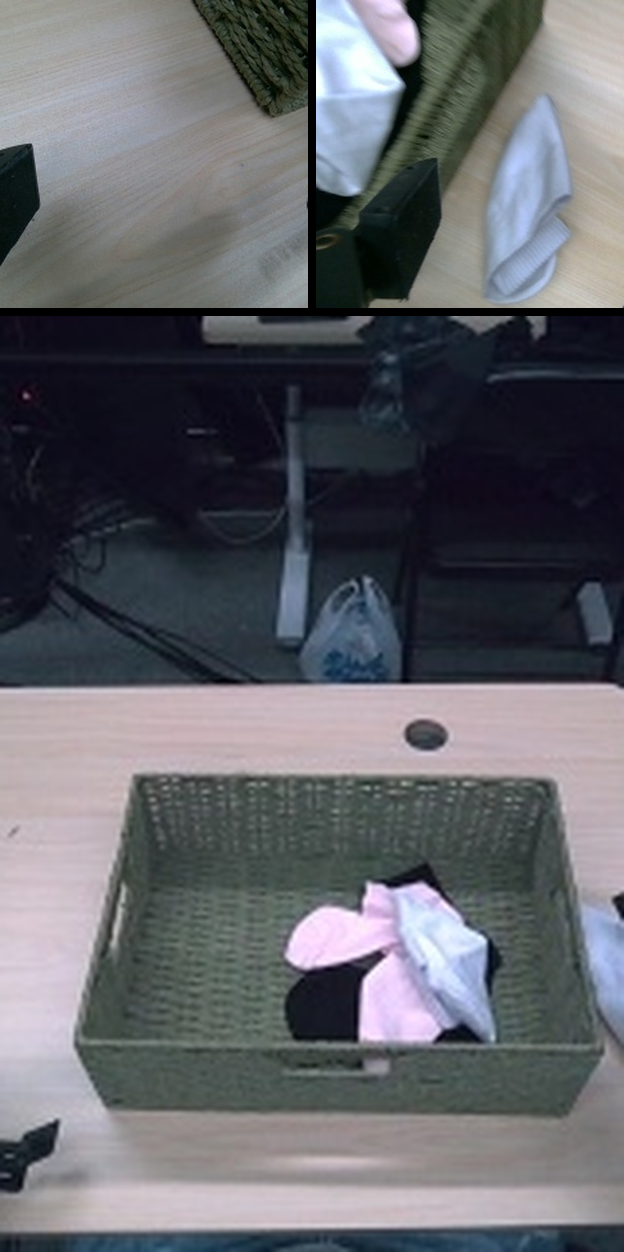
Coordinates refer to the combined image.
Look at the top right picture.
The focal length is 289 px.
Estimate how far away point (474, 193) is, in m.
0.24
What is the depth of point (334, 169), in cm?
20.6
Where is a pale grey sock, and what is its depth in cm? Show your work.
Position in the image: (526, 206)
Edge pixels: (525, 297), (532, 105)
Span in pixels = √((532 - 525)² + (297 - 105)²) = 192 px
Physical span ≈ 15.8 cm
Distance from the camera = focal length × physical span / span in pixels = 289 × 15.8 / 192 = 23.8 cm
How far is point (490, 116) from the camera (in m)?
0.25
